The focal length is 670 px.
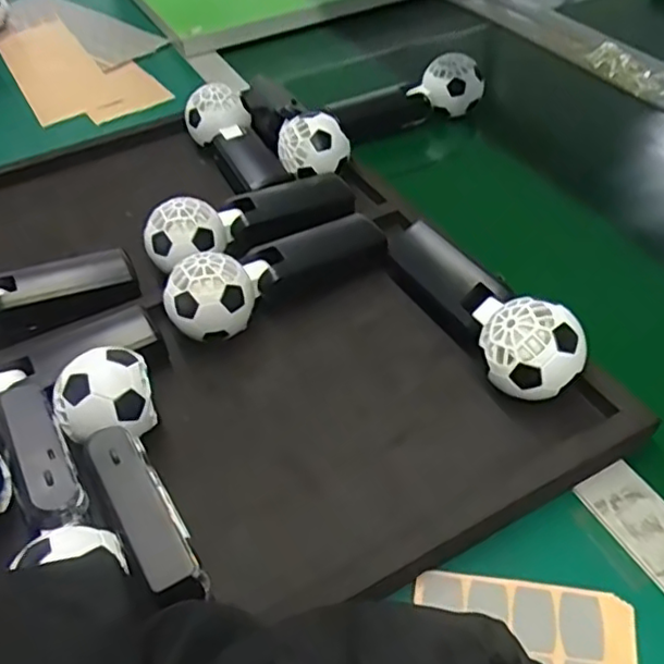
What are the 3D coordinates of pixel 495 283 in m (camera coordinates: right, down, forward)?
(0.117, -0.034, 0.480)

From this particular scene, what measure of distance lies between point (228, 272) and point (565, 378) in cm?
23.6

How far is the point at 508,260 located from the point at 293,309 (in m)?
0.344

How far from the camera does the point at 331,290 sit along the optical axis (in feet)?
1.717

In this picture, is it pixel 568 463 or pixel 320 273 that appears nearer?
pixel 568 463

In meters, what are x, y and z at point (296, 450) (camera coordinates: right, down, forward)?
(-0.022, 0.075, 0.429)

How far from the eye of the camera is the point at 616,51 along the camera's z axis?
0.819 m

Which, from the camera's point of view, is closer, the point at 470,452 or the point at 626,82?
the point at 470,452

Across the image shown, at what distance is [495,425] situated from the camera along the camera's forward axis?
42.7cm

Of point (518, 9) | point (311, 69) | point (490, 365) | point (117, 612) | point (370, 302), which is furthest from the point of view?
point (518, 9)

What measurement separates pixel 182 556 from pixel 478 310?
0.255m

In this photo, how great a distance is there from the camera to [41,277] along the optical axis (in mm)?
529

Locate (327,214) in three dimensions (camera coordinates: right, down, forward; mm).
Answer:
(-4, -96, 554)

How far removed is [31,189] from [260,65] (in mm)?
364

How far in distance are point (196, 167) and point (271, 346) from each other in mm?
295

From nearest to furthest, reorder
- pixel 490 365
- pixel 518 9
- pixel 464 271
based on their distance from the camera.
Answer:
1. pixel 490 365
2. pixel 464 271
3. pixel 518 9

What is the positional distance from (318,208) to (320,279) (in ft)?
0.240

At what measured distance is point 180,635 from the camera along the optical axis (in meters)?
0.265

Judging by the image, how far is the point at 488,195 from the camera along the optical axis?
74.6cm

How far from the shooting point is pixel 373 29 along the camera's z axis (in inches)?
37.67

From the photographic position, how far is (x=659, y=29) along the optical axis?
126.1 centimetres

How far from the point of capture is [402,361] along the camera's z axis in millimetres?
473

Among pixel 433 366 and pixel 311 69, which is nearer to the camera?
pixel 433 366
